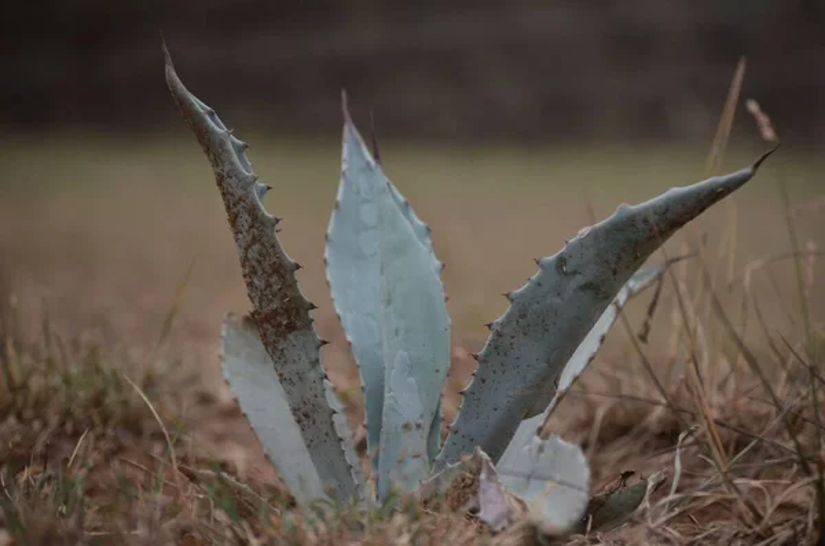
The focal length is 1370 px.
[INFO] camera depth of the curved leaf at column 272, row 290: 94.0 centimeters
